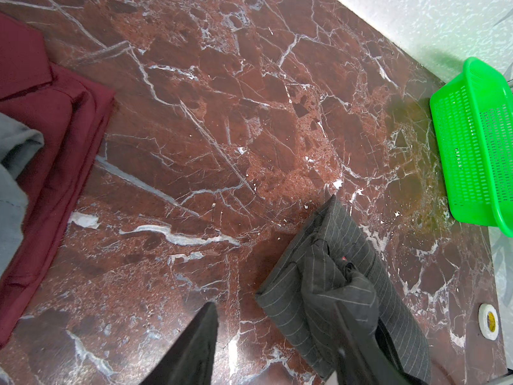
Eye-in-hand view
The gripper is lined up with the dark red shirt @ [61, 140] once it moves 184 mm to the left and 41 mm up.
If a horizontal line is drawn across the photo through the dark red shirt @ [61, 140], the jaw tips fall below it.
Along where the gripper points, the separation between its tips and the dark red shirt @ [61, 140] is 128 mm.
